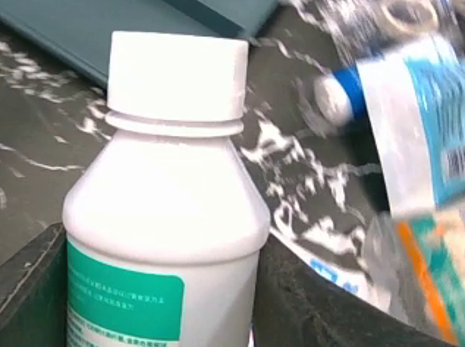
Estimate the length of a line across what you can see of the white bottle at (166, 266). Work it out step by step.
Physical span ≈ 3.9 cm
Opposite edges: (68, 264), (256, 268)
Span in pixels = √((256 - 68)² + (268 - 264)²) = 188 px
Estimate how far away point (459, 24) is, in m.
0.378
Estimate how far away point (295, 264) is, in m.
0.116
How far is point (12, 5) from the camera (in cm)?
38.1
